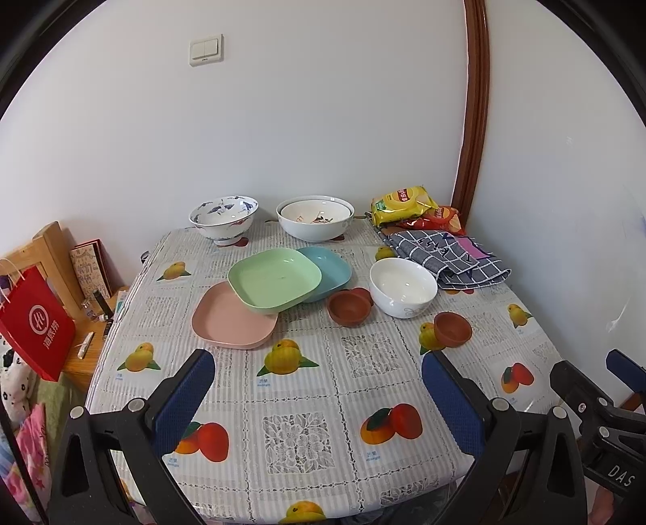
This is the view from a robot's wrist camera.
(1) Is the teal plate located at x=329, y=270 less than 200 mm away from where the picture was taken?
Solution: No.
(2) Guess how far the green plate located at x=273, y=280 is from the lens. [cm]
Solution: That's 43.9 cm.
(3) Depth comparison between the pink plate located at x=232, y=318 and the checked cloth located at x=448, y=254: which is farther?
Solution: The checked cloth is the more distant one.
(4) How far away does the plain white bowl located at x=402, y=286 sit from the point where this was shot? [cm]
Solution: Somewhere near 45.5 cm.
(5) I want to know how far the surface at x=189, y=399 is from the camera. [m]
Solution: About 0.081 m.
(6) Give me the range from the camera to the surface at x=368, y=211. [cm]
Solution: It's about 75.8 cm away.
